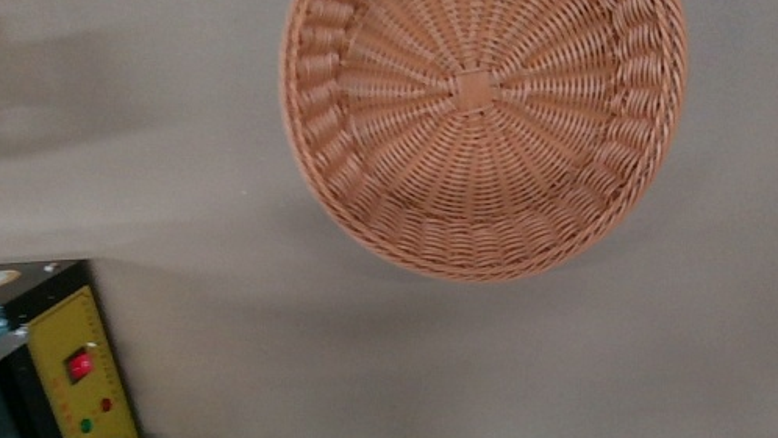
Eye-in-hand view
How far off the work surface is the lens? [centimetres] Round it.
52 cm
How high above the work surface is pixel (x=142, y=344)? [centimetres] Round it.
0 cm
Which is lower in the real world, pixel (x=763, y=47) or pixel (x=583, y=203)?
pixel (x=763, y=47)
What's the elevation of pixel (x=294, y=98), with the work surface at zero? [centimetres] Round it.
5 cm
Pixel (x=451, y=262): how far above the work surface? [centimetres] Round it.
5 cm
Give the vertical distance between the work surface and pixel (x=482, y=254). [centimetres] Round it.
4 cm
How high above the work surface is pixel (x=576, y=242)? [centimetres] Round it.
5 cm
